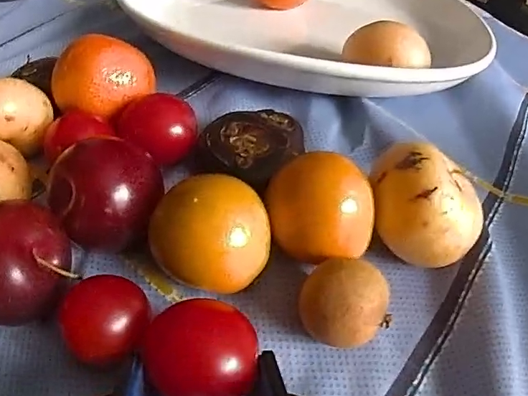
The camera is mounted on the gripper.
<question>If the orange at (x=211, y=242) is dragged toward the apple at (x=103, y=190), which side of the orange at (x=211, y=242) leads, right or left?</question>
<answer>left</answer>
<question>If a flashlight at the orange at (x=211, y=242) were aimed straight at the apple, which way across the photo would its beam point, left or right?</question>
<answer>left</answer>
